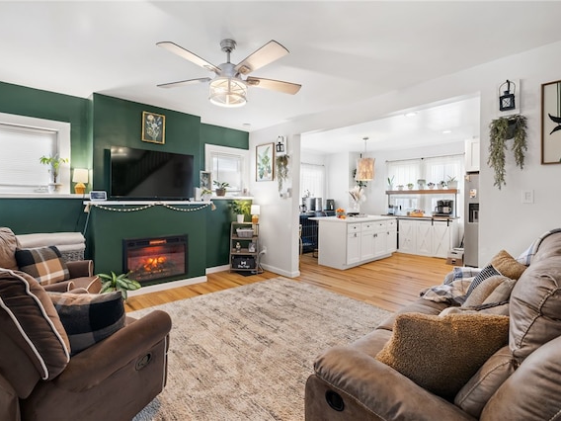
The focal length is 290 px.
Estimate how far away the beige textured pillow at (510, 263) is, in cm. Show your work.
Edges: (494, 256), (520, 276)
Physical size ≈ 20.0 cm
Size in the image = √((520 - 494)² + (276 - 256)²) = 33 px
Distance = focal length × physical size / size in the image = 290 × 20.0 / 33 = 175.8 cm
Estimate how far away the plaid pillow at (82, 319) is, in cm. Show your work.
Edges: (51, 299), (123, 299)
Physical size ≈ 32.5 cm
Size in the image = 123 - 51 = 72 px
Distance = focal length × physical size / size in the image = 290 × 32.5 / 72 = 130.9 cm
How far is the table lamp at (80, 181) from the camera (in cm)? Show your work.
Edges: (80, 168), (79, 194)
Physical size ≈ 32.6 cm
Size in the image = √((80 - 79)² + (194 - 168)²) = 26 px
Distance = focal length × physical size / size in the image = 290 × 32.6 / 26 = 363.6 cm
